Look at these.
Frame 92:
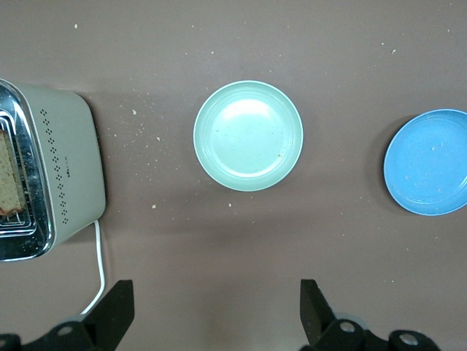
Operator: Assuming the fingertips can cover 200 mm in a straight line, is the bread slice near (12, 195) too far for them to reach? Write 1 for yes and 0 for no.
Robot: 1
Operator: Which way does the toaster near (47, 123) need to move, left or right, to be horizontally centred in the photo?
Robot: Right.
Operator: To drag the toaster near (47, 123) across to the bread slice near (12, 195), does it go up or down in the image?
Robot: Down.
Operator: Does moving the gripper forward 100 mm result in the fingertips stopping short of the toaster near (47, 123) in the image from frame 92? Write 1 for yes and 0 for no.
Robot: 1
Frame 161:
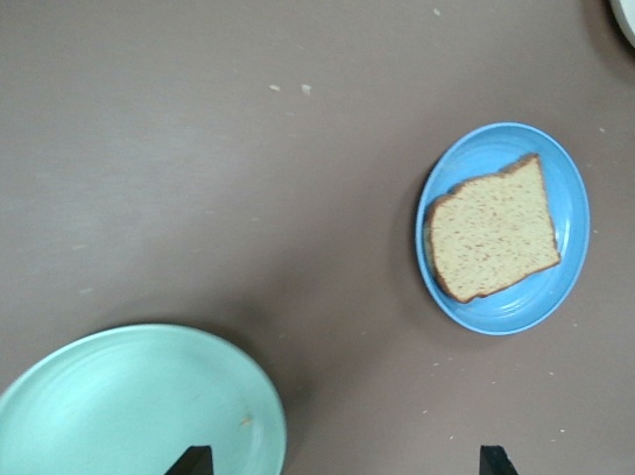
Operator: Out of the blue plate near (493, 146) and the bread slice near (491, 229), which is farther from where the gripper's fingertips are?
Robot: The blue plate.
